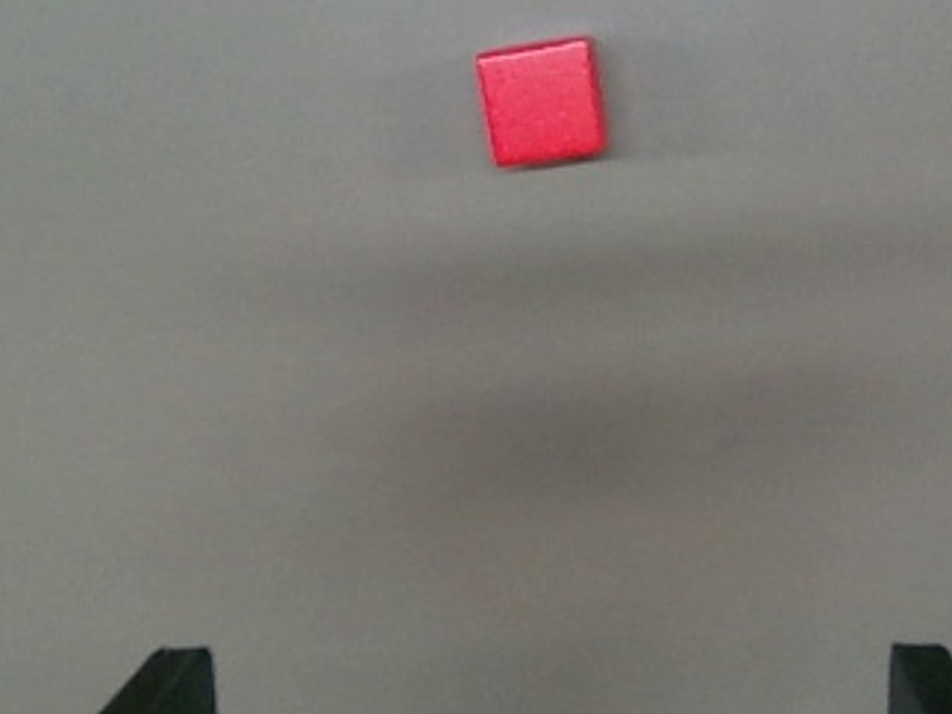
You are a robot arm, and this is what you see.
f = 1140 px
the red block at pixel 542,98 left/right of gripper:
Left
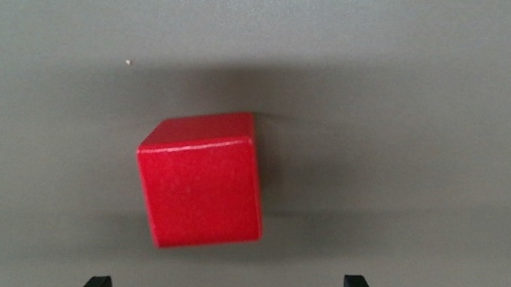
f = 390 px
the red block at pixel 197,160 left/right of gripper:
Left
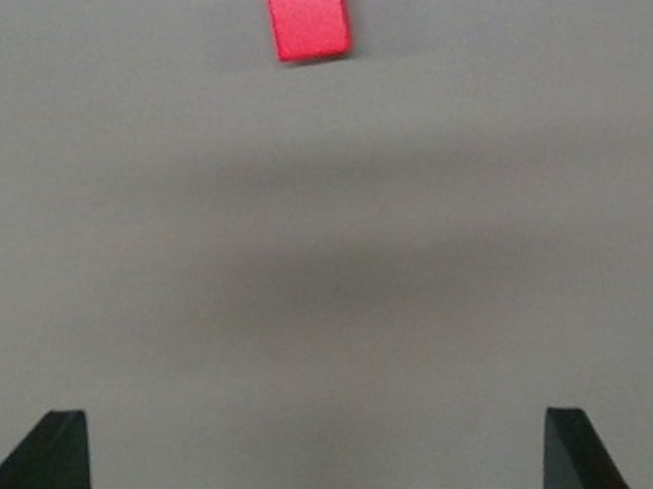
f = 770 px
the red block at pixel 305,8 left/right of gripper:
Left
